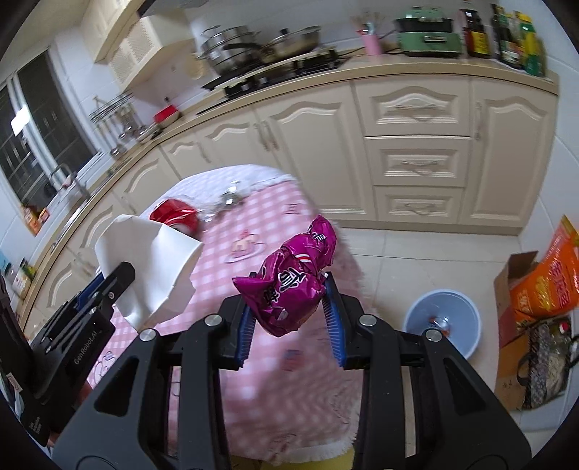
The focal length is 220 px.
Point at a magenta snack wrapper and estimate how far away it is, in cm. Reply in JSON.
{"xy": [286, 291], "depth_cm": 9.7}
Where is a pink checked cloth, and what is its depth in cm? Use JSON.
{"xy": [290, 407], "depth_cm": 15.4}
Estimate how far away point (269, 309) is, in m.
0.10
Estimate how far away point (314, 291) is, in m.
0.10
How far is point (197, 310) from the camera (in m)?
0.23
